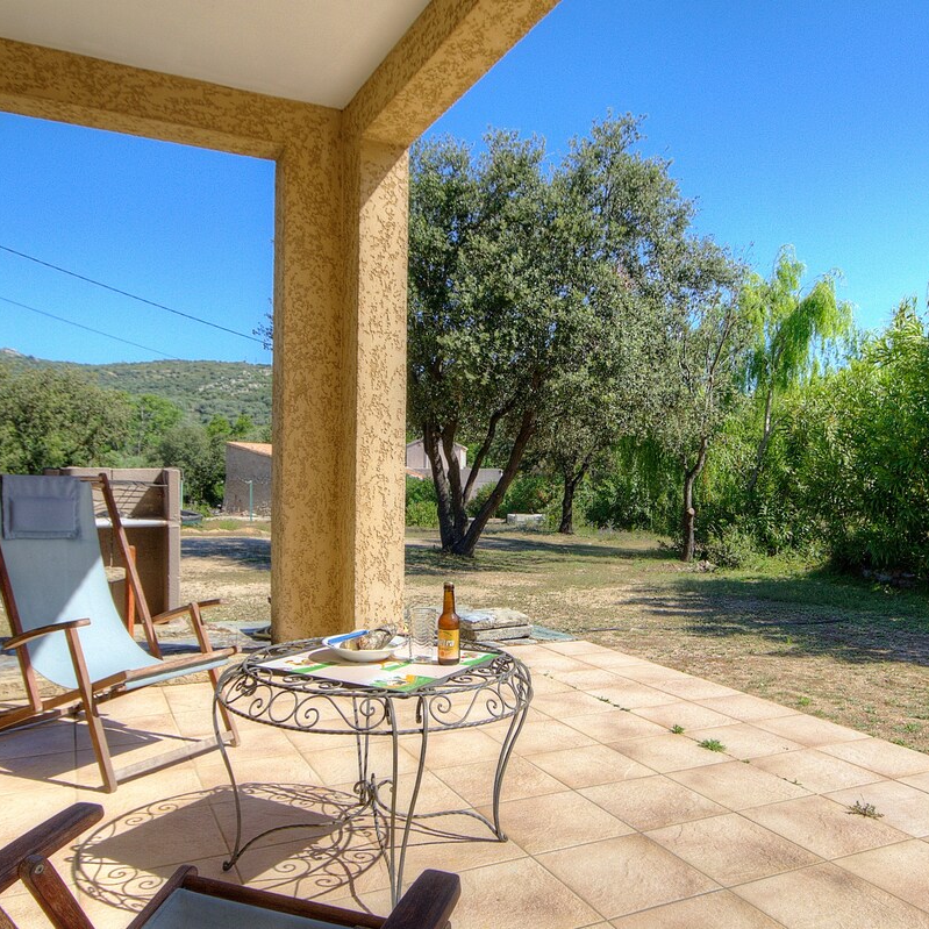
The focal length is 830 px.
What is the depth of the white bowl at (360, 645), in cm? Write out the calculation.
Opposite edges: (325, 648), (407, 640)
Physical size: about 21.3 cm
Size in the image = sqrt((407 - 325)^2 + (648 - 640)^2) = 82 px
Depth = focal length * physical size / size in the image = 830 * 21.3 / 82 = 215.6 cm
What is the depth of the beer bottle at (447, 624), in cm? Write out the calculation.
Opposite edges: (447, 582), (448, 665)
Physical size: about 21.9 cm
Size in the image = sqrt((448 - 447)^2 + (665 - 582)^2) = 83 px
Depth = focal length * physical size / size in the image = 830 * 21.9 / 83 = 219.0 cm
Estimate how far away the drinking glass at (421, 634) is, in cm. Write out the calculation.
Opposite edges: (424, 606), (420, 661)
Physical size: about 15.6 cm
Size in the image = sqrt((424 - 420)^2 + (661 - 606)^2) = 55 px
Depth = focal length * physical size / size in the image = 830 * 15.6 / 55 = 235.4 cm
